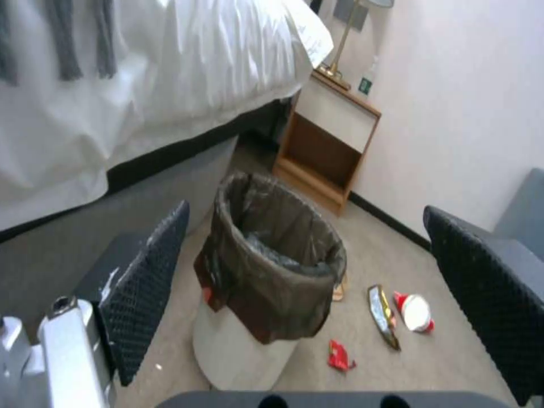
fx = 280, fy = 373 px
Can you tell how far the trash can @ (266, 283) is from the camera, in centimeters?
40.3cm
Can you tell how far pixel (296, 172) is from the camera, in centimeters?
144.9cm
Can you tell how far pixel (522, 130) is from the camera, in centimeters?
137.0cm
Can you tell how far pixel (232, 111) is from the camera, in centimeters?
71.2cm
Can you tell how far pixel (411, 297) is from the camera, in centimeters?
99.3cm
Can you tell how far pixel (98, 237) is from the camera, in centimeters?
50.5cm
